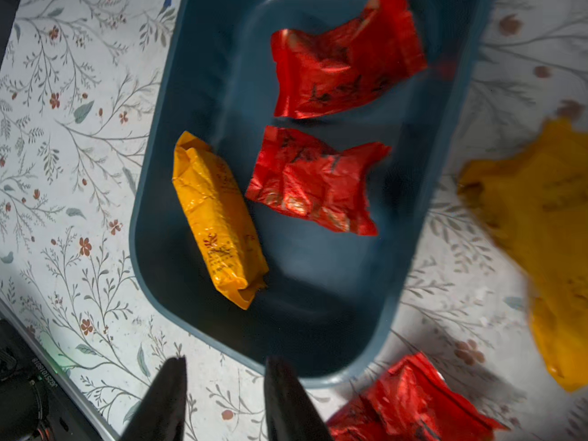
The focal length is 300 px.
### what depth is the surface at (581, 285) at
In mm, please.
169 millimetres

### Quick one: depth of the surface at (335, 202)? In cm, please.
18.5 centimetres

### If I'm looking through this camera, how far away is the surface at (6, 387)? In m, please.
0.264 metres

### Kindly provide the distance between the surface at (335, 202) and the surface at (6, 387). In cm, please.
37.1 centimetres

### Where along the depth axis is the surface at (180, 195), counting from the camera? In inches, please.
7.5 inches

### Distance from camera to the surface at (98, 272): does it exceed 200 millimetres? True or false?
true

